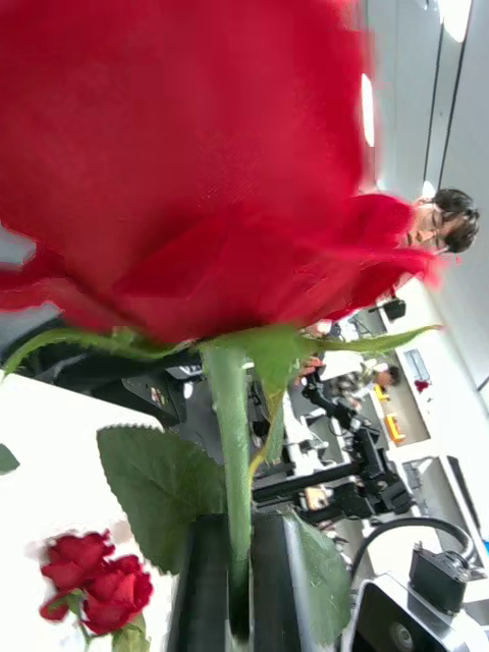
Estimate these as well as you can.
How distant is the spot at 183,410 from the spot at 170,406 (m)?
0.244
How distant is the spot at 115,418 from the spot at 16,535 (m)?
0.302
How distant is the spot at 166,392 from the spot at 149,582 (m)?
1.985
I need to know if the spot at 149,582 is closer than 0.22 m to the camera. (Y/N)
N
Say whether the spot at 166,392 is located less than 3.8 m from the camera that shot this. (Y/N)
Y
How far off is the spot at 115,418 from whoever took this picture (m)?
0.775
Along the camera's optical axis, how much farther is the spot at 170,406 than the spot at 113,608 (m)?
2.019
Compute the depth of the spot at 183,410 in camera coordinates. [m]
2.713
